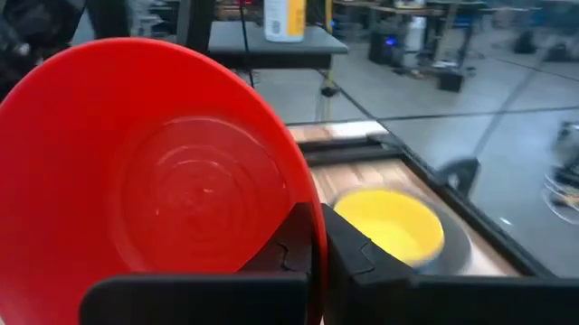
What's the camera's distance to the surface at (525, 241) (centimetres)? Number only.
155.3

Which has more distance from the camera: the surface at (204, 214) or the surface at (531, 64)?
surface at (531, 64)

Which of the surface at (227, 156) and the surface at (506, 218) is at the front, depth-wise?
surface at (227, 156)

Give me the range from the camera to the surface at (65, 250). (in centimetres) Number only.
12.4

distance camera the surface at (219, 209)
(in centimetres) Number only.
13.5

